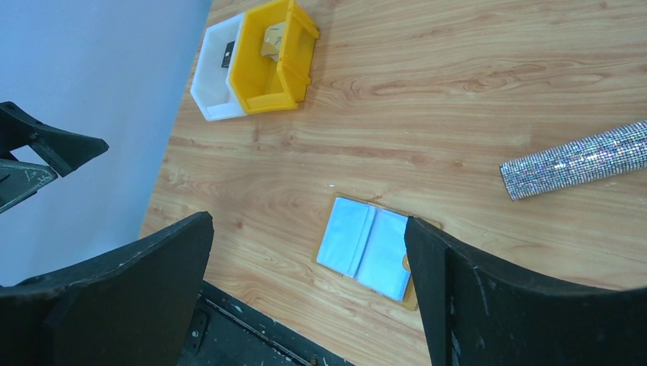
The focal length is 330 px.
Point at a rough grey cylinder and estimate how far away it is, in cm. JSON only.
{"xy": [607, 154], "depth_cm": 27.0}
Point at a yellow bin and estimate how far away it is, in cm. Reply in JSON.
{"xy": [268, 81], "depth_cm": 61.3}
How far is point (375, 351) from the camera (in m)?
0.383
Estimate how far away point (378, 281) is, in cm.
38.7
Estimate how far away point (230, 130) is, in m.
0.660
